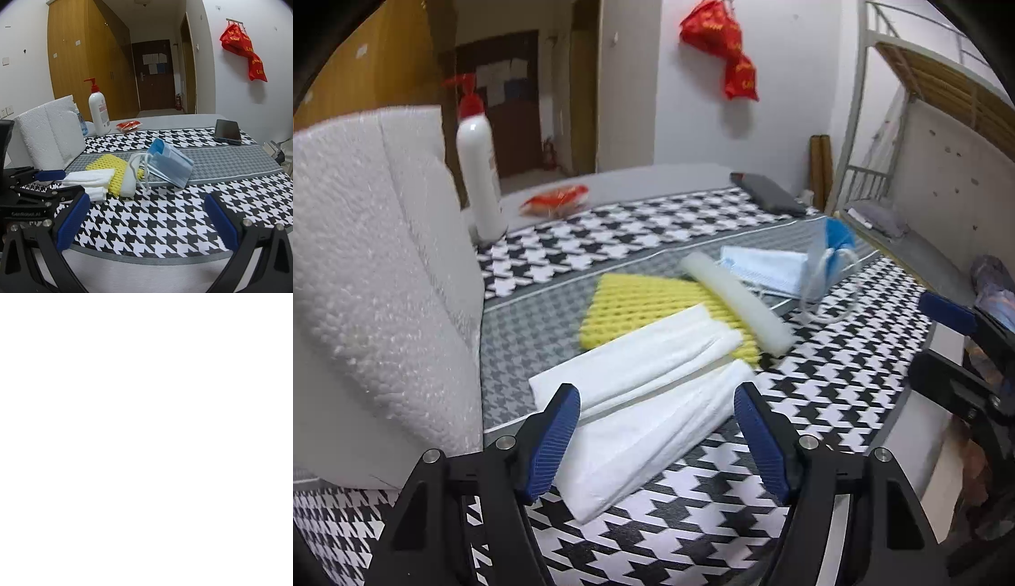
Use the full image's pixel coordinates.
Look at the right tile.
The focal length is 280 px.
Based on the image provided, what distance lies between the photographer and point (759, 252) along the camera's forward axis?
227 millimetres

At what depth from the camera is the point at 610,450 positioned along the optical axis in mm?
116

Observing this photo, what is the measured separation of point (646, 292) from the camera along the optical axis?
0.634 feet

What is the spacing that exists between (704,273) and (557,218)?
20.6 centimetres

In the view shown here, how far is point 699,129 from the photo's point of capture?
1186 mm

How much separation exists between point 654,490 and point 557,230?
0.269 metres

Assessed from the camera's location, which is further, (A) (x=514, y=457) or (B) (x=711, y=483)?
(B) (x=711, y=483)

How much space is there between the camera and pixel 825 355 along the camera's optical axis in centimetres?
17.3

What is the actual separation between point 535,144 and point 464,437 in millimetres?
3820

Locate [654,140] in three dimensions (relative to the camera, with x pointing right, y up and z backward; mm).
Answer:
(-8, 829, -1141)

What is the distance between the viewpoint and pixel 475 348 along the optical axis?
5.98 inches

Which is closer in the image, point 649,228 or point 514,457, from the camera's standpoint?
point 514,457

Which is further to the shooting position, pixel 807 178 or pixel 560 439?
pixel 807 178

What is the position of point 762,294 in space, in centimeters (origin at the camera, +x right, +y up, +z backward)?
(8.9, 1.6, -21.8)

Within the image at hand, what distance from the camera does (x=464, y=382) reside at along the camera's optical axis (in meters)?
0.118

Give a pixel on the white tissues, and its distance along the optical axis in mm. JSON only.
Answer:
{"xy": [650, 406], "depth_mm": 134}

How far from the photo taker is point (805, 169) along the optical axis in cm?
174.6

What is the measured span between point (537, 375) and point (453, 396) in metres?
0.052
